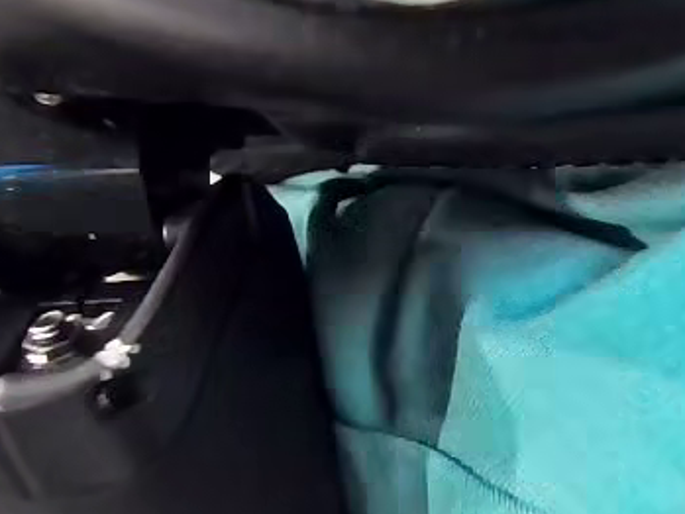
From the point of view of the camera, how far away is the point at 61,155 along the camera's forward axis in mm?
59

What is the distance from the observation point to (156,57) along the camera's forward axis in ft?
0.165

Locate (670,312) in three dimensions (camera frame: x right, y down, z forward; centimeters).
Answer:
(3.4, 0.6, 6.0)

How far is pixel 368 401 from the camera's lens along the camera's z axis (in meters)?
0.075

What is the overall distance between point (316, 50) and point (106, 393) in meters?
0.033

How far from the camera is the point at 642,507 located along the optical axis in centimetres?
5.9

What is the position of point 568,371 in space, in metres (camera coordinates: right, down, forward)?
(0.025, 0.013, 0.063)

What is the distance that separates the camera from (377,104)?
5.2cm

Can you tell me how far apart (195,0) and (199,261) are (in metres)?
0.024

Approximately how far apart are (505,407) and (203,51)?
47mm

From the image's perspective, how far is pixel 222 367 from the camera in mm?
61

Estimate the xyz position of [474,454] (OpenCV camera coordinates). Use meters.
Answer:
(0.015, 0.023, 0.067)

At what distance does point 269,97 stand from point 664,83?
0.034 m

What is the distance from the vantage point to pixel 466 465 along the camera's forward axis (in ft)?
0.222

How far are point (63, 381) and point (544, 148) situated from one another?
0.050m

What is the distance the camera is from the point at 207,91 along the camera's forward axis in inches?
2.09

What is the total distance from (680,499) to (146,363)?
0.054 m

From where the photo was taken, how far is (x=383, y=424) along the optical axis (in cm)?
7.4
